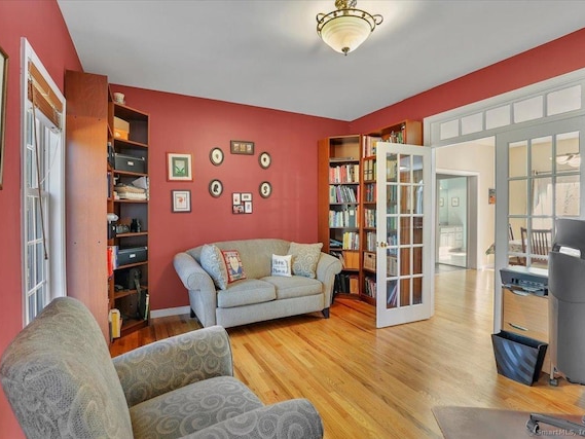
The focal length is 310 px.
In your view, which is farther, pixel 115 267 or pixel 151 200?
pixel 151 200

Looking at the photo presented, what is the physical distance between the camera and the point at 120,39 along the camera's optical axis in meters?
2.51

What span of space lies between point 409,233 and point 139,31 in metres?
3.24

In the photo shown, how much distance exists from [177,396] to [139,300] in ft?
7.69

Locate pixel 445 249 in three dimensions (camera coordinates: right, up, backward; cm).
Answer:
(360, -70, -737)

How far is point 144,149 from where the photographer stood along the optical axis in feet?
11.5

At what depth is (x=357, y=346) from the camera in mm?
2899

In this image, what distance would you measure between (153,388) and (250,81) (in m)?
2.99

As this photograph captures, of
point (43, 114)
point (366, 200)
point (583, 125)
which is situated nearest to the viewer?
point (43, 114)

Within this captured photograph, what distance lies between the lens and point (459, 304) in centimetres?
419

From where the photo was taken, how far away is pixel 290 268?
381cm

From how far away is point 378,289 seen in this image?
3.39 m

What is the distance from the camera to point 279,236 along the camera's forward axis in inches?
173

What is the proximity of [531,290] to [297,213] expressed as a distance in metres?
2.82

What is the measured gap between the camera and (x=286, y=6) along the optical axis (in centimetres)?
212

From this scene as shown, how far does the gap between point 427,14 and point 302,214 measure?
2843mm

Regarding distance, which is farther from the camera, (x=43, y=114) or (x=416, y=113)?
(x=416, y=113)

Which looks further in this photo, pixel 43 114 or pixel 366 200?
pixel 366 200

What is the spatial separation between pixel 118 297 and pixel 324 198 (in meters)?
2.84

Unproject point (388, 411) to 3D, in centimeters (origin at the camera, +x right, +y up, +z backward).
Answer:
(60, -121, -196)

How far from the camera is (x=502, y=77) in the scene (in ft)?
9.57

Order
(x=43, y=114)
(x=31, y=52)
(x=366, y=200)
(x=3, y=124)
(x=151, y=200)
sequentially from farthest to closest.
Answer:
(x=366, y=200) → (x=151, y=200) → (x=43, y=114) → (x=31, y=52) → (x=3, y=124)

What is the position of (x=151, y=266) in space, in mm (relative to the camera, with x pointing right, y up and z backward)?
(-1639, -551, -3618)
